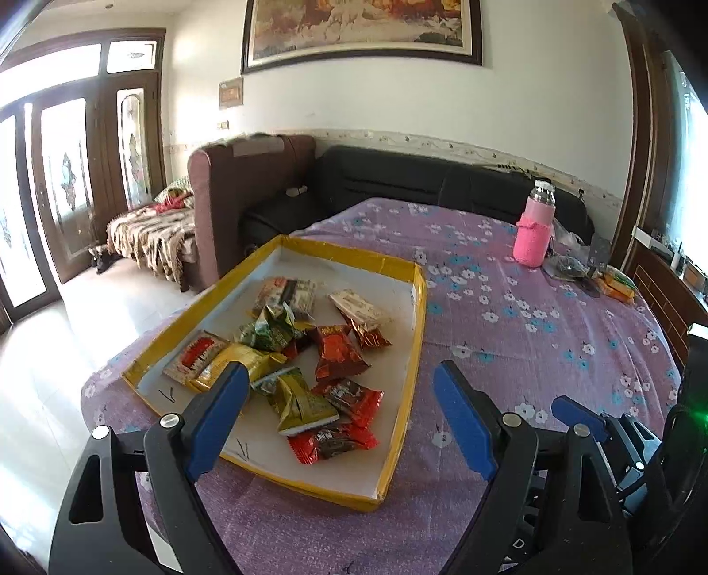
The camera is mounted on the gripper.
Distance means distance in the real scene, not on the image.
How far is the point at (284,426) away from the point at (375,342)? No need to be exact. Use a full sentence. In the real scene, the point at (284,426) and the point at (375,342) are separated by 5 inches, point to point.
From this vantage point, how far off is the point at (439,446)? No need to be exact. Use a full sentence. In this image, the depth of the point at (439,446) is roughly 8 inches.
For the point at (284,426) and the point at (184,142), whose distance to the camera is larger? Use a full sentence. When the point at (284,426) and the point at (184,142) are compared by camera distance, the farther is the point at (184,142).
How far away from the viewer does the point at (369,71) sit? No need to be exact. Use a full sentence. The estimated depth of the point at (369,71) from the camera is 56 inches.
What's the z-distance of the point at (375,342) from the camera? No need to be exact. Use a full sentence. The point at (375,342) sits 11 inches from the camera.
